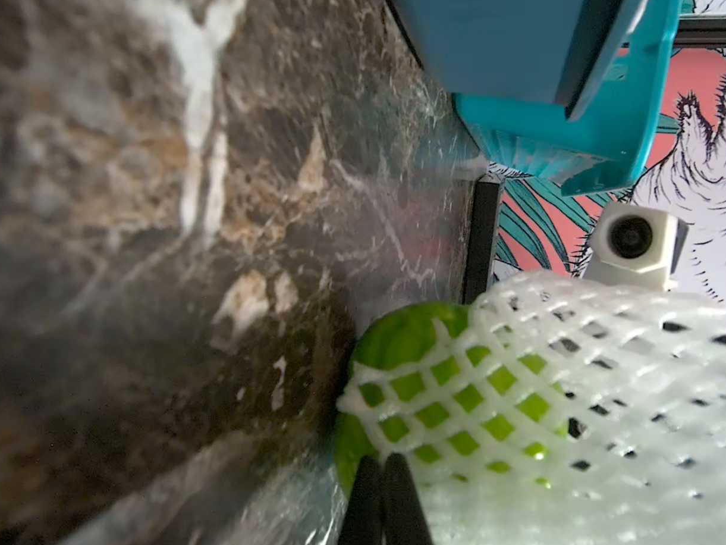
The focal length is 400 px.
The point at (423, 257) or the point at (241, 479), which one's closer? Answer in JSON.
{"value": "point at (241, 479)"}

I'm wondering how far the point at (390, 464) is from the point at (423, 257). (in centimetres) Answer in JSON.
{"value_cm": 15.7}

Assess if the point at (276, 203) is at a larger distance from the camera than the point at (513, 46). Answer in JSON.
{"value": false}

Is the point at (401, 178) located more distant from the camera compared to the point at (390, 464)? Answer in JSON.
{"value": true}

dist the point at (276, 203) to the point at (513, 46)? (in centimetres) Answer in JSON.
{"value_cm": 8.6}

